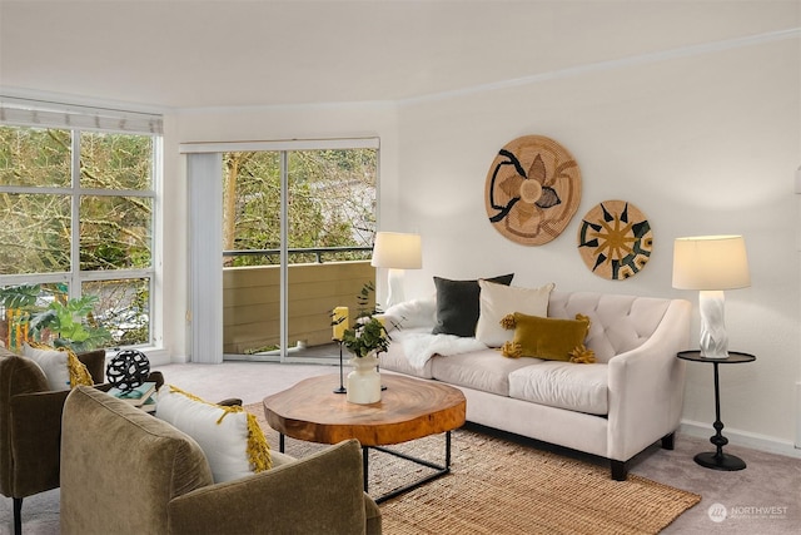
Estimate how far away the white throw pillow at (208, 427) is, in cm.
171.5
